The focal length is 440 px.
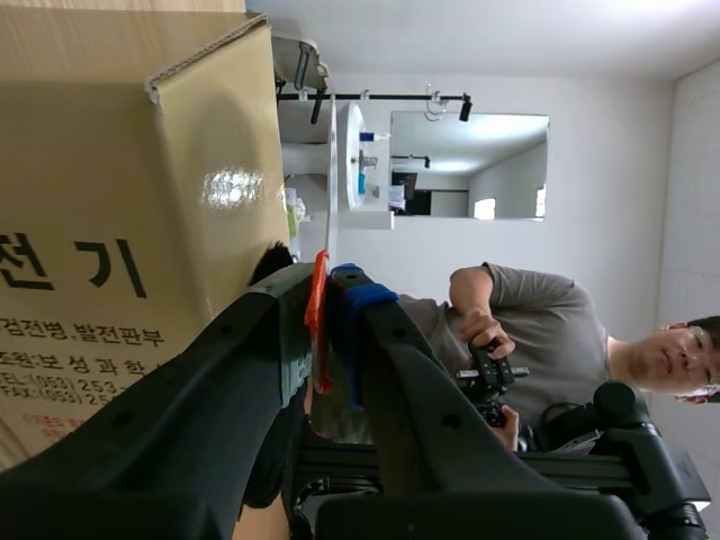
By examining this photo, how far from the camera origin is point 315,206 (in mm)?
2258

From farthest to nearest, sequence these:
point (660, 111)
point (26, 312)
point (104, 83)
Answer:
point (660, 111) → point (26, 312) → point (104, 83)

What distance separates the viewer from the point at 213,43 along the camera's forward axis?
0.421 feet

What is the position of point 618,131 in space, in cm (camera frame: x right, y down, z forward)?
(123.7, -66.9, 213.8)

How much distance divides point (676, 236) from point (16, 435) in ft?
8.185

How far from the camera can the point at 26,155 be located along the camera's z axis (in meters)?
0.101

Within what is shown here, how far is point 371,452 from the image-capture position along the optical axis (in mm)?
822

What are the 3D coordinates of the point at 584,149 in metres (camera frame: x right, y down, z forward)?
(1.081, -0.586, 2.164)

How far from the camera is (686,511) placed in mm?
718

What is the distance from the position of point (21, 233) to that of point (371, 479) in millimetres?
806

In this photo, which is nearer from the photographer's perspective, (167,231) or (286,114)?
(167,231)

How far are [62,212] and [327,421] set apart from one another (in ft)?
3.152

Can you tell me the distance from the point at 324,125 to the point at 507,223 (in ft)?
3.476

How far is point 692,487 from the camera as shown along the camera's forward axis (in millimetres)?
735

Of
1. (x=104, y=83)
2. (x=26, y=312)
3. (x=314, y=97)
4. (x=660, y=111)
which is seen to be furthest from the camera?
(x=660, y=111)

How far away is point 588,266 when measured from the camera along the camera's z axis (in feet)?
7.285

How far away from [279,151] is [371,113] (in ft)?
7.279

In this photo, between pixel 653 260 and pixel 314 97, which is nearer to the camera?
pixel 314 97

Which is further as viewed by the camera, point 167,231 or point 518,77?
point 518,77

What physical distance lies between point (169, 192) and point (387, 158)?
2259 millimetres

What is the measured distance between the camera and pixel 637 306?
7.253 feet

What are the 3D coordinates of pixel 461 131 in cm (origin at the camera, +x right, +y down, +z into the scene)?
(50.4, -71.8, 231.5)

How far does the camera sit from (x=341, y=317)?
4.19 inches
